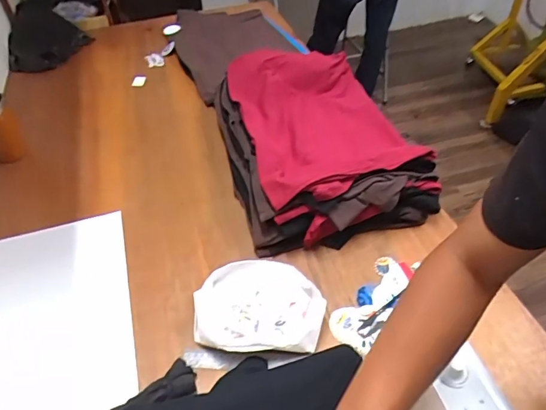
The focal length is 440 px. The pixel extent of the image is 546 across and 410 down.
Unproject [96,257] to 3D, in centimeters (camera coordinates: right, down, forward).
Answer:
(-35.1, 10.4, 87.8)

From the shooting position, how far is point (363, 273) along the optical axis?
77.4cm

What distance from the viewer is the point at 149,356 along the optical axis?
26.62 inches

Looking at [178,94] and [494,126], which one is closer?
[178,94]

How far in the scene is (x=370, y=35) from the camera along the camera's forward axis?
2.374 metres

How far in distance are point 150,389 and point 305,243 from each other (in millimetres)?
343

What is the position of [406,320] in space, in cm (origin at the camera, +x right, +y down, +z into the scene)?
(13.0, 11.3, 43.1)

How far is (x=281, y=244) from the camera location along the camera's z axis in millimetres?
791

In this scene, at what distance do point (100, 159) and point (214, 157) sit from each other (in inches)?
10.89

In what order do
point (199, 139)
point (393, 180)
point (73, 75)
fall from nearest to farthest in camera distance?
1. point (393, 180)
2. point (199, 139)
3. point (73, 75)

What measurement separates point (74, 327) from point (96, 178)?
36.0 centimetres

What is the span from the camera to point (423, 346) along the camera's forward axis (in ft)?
1.369

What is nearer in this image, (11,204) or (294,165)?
(294,165)

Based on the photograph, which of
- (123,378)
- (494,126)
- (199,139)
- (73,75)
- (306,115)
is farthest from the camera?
(494,126)

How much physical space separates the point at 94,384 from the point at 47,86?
2.987ft

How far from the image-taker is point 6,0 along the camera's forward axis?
4.372 feet

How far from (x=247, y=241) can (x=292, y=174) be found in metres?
0.153

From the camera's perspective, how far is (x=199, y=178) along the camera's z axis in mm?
1077

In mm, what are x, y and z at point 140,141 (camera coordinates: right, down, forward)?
(-332, -161, 1109)

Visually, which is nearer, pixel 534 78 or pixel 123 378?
pixel 123 378

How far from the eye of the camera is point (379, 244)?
818mm

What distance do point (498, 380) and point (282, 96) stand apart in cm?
69.4

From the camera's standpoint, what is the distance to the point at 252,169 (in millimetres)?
814
